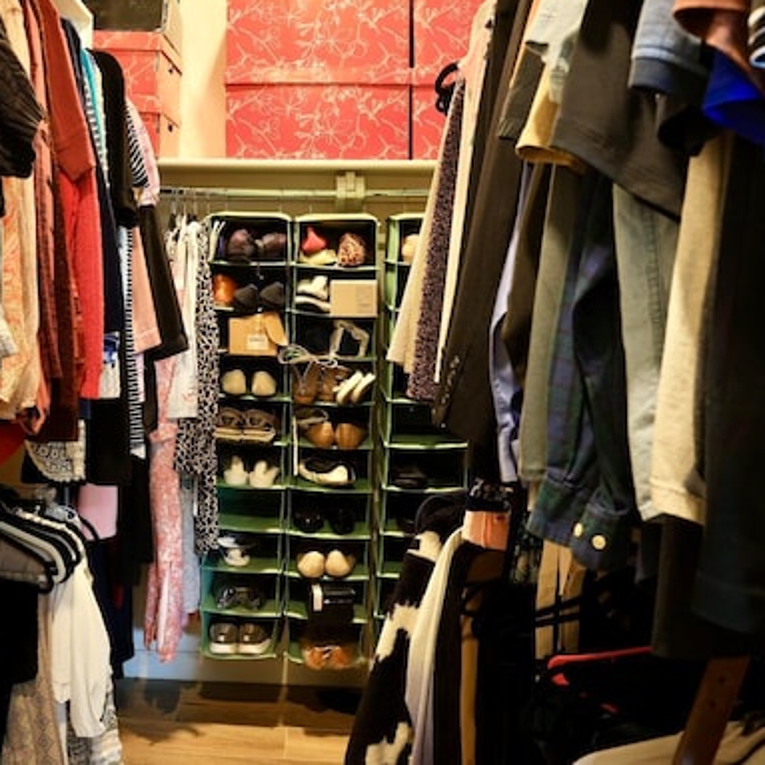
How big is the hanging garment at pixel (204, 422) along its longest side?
Roughly 0.88 m at its longest.
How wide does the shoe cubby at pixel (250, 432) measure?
Just about 0.19 m.
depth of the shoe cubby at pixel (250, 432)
It's roughly 2.49 m from the lens.
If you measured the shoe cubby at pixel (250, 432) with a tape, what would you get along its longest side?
close to 1.23 m
